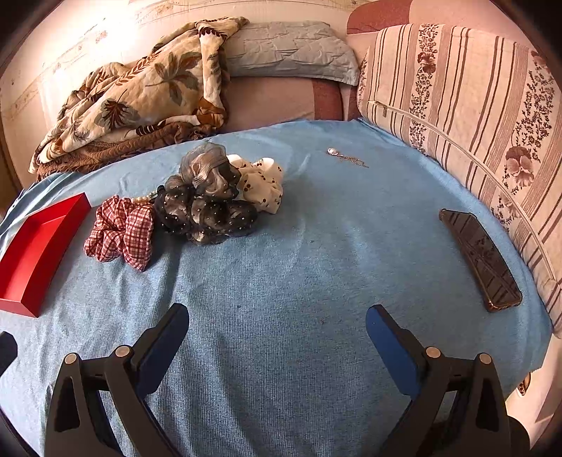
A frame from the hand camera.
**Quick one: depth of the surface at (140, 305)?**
16.0cm

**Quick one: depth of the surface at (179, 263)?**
19.7cm

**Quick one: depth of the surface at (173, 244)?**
21.6cm

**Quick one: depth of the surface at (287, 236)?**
21.6cm

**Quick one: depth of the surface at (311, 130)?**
46.5cm

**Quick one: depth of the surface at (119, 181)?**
34.4cm

